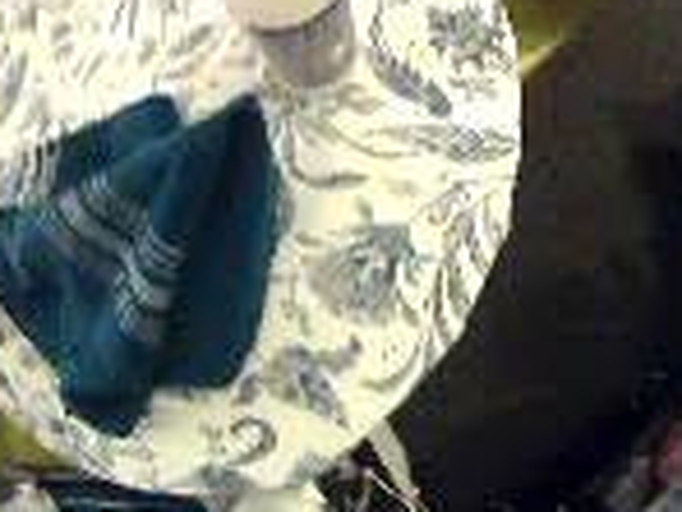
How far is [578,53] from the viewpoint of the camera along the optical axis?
37.16 inches

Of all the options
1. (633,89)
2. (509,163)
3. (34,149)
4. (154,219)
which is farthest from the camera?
(633,89)

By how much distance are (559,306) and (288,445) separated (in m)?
1.02

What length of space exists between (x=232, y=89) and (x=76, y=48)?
0.26 m

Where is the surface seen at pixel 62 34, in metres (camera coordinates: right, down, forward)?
(-0.389, -0.264, 0.323)

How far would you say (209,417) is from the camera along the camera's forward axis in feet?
1.01

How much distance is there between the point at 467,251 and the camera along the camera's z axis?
0.898ft

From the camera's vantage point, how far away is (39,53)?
327 millimetres

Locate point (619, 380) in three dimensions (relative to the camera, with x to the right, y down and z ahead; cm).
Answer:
(91.5, 49.5, 99.3)

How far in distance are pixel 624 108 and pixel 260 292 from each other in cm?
134.9

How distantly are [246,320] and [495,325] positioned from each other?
95.9 centimetres

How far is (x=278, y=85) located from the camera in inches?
11.35

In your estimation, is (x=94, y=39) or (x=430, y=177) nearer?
(x=430, y=177)

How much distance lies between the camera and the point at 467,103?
267mm

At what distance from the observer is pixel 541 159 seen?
3.268 ft

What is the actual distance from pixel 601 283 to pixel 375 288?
107.7 cm

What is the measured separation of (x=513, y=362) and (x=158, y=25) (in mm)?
1201

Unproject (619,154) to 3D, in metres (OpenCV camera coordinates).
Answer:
(0.955, -0.274, 0.952)

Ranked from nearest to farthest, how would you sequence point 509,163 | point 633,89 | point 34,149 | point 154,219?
point 154,219, point 509,163, point 34,149, point 633,89

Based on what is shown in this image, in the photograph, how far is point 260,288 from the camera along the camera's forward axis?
0.27 meters

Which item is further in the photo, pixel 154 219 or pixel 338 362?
pixel 338 362

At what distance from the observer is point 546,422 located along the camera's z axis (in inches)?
40.62
